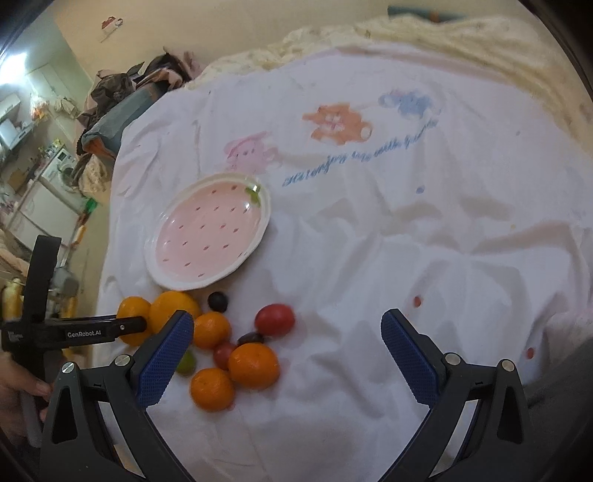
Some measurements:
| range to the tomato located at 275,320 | 201 mm |
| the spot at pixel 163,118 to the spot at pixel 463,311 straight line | 802 mm |
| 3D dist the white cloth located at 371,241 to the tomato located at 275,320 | 125 mm |
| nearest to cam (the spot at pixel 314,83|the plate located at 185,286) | the plate located at 185,286 |
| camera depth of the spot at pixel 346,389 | 152 mm |
